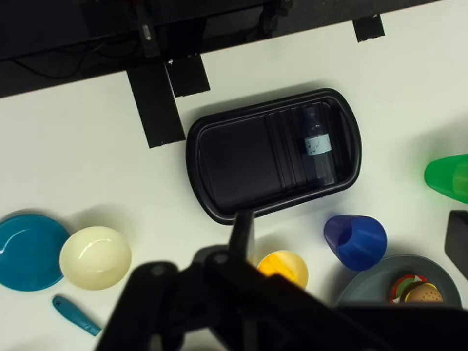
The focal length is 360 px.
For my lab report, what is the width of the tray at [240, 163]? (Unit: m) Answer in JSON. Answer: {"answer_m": 0.154}
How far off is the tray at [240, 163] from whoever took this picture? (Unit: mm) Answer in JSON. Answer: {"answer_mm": 519}
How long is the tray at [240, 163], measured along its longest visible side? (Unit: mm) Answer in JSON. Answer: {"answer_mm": 257}
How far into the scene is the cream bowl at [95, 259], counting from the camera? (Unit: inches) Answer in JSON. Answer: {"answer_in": 18.5}
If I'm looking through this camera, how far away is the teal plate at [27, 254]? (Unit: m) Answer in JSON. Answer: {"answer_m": 0.454}
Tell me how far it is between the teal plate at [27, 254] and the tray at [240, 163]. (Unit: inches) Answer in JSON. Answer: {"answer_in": 11.6}
